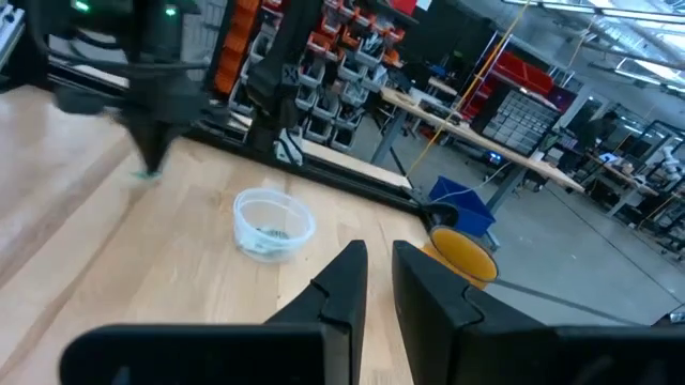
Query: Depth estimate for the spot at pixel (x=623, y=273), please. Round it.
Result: 387 cm
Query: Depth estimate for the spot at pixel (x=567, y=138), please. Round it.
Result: 487 cm
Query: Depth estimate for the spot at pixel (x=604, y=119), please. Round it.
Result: 505 cm
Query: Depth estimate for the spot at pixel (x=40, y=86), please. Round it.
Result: 53 cm
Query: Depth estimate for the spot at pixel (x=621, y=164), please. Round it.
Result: 504 cm
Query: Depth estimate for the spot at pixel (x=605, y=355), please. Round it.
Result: 3 cm
